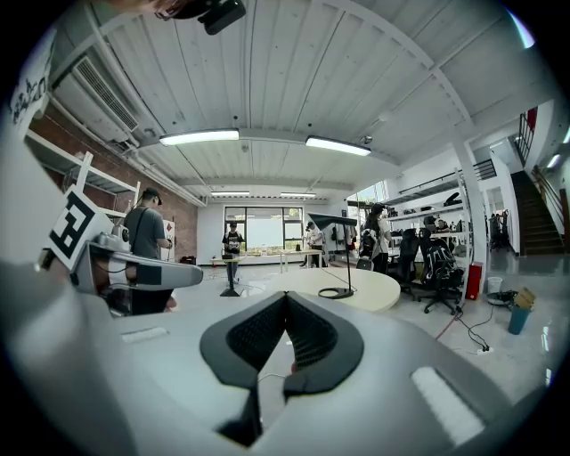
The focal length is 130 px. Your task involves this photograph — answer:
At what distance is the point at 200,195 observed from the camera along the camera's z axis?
395.8 cm

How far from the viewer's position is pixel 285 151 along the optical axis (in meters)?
2.204

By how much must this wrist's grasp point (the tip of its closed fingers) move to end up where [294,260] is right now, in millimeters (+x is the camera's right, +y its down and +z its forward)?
(220, 1029, 4305)

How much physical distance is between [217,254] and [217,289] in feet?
6.971

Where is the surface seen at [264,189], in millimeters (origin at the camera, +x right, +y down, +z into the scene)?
(-675, -1141, 3845)

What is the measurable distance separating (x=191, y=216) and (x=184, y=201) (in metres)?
0.562

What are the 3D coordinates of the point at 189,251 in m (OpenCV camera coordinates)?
(-3.078, 0.735, 3.635)

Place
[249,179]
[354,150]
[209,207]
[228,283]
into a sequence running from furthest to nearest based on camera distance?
[209,207], [249,179], [228,283], [354,150]

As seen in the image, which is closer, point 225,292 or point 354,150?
point 354,150

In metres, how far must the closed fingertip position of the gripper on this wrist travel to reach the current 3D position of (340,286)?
0.795

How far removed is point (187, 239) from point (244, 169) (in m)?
2.783

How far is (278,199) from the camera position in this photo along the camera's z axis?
440.0cm

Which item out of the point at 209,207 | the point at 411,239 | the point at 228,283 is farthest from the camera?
the point at 209,207

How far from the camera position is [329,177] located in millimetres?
3234

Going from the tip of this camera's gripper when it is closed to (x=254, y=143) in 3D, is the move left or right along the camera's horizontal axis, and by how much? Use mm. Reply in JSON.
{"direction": "left", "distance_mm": 540}

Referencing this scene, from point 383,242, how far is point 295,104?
6.502ft

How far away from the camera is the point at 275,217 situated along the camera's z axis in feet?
14.342

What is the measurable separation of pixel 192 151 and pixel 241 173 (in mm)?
1164

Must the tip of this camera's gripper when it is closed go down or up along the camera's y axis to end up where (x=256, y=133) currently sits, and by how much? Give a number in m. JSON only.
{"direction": "up", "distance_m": 1.345}

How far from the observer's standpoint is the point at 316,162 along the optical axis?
256.6cm

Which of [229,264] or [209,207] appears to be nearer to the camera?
[229,264]

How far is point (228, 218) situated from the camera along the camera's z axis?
421.6 centimetres

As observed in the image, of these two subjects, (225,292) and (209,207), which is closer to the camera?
(225,292)

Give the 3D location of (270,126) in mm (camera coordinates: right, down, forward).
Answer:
(-243, -1393, 1596)

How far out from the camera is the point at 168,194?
264.5cm

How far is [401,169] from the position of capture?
7.335ft

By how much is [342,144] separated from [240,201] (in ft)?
11.570
